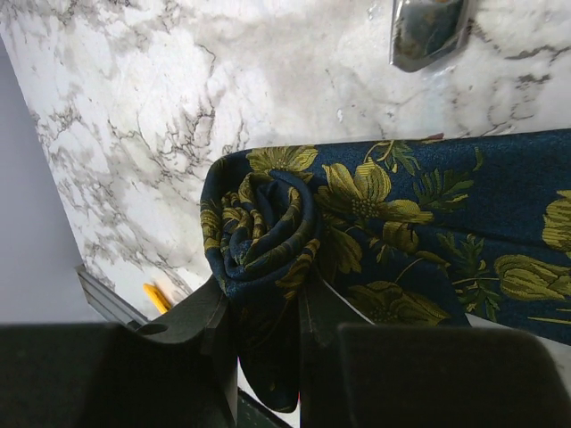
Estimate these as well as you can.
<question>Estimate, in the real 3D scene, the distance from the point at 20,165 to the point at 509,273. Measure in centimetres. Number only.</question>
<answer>58.7</answer>
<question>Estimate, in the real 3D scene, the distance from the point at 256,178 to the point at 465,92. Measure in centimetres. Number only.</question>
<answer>8.4</answer>
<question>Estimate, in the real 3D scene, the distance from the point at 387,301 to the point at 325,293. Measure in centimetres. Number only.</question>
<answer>4.5</answer>
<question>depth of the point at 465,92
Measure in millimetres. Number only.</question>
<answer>105</answer>
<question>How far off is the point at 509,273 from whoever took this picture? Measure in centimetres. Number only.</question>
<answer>10.7</answer>
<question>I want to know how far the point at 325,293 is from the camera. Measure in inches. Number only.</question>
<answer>3.9</answer>
